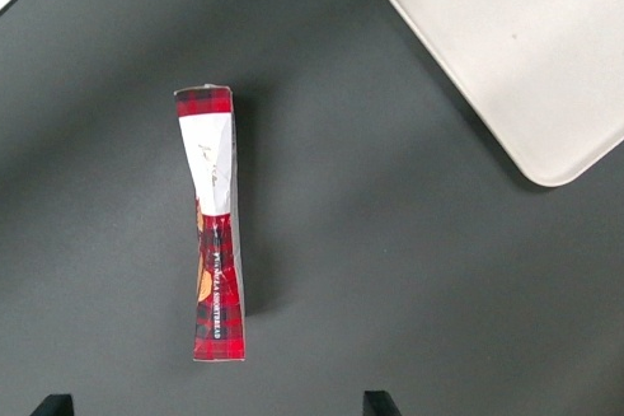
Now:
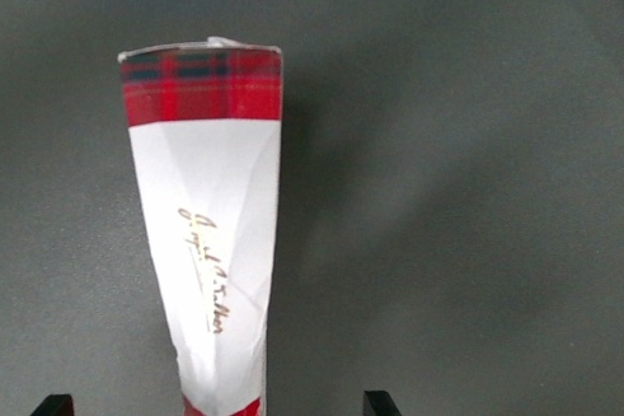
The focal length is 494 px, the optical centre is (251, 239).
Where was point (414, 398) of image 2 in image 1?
[313, 242]
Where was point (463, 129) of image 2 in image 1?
[326, 106]
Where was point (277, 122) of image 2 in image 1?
[230, 113]
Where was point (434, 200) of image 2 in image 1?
[315, 142]
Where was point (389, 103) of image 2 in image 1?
[290, 96]
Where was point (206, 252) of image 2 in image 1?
[208, 158]
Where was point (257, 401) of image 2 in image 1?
[229, 213]
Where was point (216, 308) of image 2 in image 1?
[212, 177]
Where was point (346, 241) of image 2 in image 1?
[274, 164]
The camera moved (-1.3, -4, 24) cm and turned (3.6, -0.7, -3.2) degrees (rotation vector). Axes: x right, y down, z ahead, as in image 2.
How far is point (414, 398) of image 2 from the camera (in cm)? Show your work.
In image 1: (313, 242)
Lens distortion: small
With the camera's turn undone = (313, 242) rotated by (-3.6, 0.7, 3.2) degrees = (318, 277)
Parallax in y = 277 - 398 = -121 px
Pixels from centre = 277 - 239 = 38 px
Depth = (focal length · move down - pixels from centre · move ahead) / parallax = (494 · (-4) - 38 · 24) / (-121) = (-1976 - 912) / (-121) = -2888 / (-121) = 23.9 cm
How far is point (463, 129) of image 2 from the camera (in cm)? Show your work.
In image 1: (326, 106)
Lens distortion: small
With the camera's turn undone = (326, 106) rotated by (-3.6, 0.7, 3.2) degrees = (337, 143)
Parallax in x = 337 - 463 = -126 px
Pixels from centre = 337 - 251 = 86 px
Depth = (focal length · move right - pixels from centre · move ahead) / parallax = (494 · (-1.3) - 86 · 24) / (-126) = (-642.2 - 2064) / (-126) = -2706.2 / (-126) = 21.5 cm
